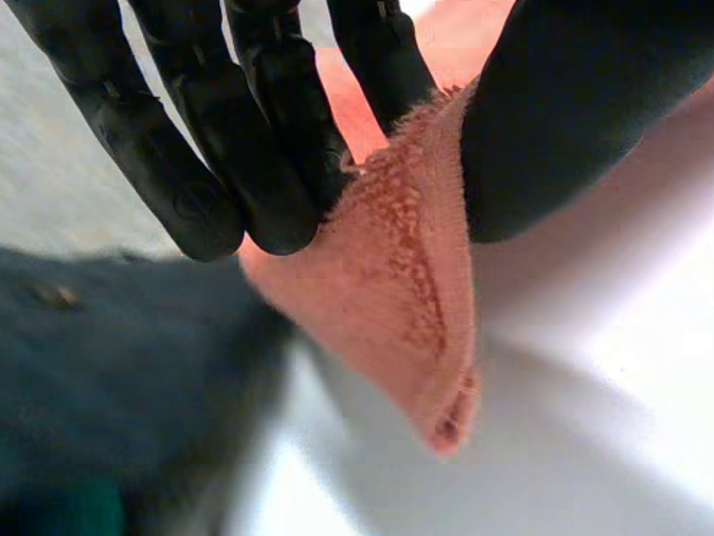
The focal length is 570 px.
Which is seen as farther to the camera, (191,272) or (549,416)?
(191,272)

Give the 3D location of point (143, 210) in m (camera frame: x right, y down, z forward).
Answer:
(-0.221, -0.060, 0.580)

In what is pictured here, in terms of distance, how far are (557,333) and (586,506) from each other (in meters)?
0.054

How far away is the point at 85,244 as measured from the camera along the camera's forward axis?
1.837ft

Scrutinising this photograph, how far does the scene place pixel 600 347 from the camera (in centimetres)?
17.6

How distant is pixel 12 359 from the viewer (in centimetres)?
17.0

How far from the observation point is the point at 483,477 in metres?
0.174

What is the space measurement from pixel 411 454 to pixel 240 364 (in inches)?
3.25

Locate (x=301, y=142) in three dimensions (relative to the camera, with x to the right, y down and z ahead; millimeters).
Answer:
(-13, -30, 133)

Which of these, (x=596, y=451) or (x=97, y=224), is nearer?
(x=596, y=451)

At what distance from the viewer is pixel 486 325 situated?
0.203 m

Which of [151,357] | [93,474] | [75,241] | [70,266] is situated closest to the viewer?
[93,474]

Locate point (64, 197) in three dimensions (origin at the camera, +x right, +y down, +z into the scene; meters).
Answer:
(-0.284, -0.069, 0.541)

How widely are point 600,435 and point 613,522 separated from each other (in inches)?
0.91

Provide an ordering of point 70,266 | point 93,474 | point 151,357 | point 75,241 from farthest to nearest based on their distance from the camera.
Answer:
point 75,241 > point 70,266 > point 151,357 > point 93,474

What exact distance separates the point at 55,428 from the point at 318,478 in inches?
3.64

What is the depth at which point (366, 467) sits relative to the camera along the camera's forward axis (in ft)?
0.652

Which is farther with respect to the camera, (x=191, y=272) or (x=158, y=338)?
(x=191, y=272)

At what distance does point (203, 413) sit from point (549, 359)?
4.80 inches

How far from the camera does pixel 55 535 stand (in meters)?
0.162

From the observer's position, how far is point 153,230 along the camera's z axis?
588 millimetres

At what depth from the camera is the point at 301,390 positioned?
23.7 cm
